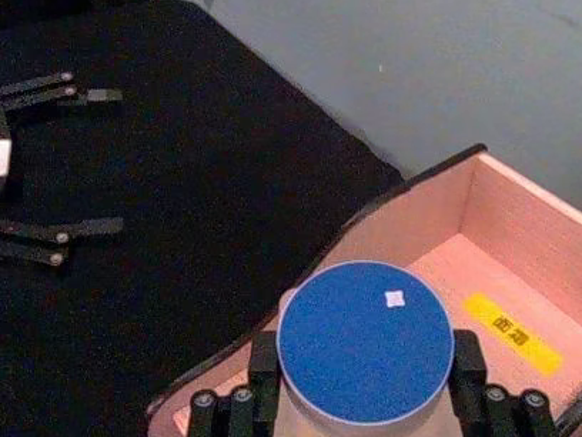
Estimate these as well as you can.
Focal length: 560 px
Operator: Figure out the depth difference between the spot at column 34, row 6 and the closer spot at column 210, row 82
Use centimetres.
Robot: 21.9 cm.
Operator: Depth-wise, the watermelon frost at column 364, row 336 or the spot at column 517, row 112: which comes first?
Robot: The watermelon frost at column 364, row 336.
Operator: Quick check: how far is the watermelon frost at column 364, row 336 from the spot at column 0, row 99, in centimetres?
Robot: 23.9 cm.
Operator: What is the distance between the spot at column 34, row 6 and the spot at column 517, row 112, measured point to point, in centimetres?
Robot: 73.0 cm.
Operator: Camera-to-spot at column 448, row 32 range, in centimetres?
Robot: 36.7 cm.
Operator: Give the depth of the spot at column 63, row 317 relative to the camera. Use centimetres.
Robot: 37.8 cm.
